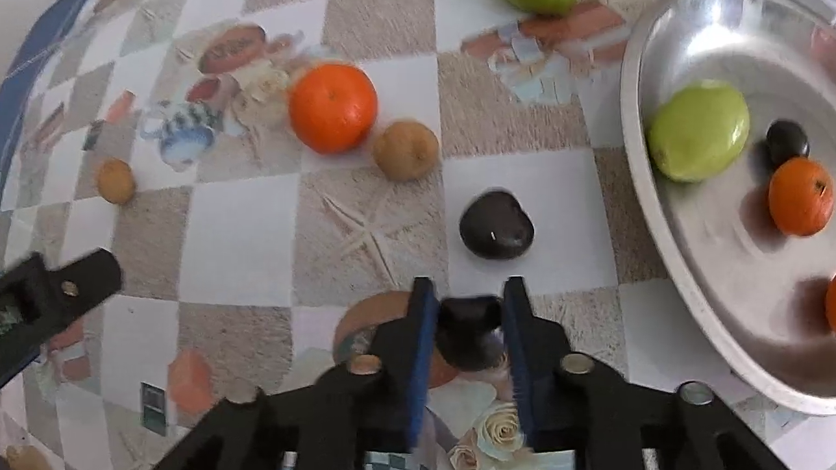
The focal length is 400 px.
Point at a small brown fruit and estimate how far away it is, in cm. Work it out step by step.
Location: (405, 149)
Opposite edges: (384, 173), (428, 129)
Size in pixels = sqrt((428 - 384)**2 + (173 - 129)**2) = 62 px
Real size ~ 2.5 cm
Depth = focal length * real size / size in pixels = 400 * 2.5 / 62 = 16.1 cm
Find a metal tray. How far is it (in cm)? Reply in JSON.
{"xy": [751, 284], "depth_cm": 14.3}
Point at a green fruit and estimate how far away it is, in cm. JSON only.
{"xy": [698, 132], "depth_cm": 13.8}
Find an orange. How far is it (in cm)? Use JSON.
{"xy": [333, 105], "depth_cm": 15.4}
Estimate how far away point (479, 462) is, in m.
0.124
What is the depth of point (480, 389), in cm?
13.6
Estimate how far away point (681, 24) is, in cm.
17.4
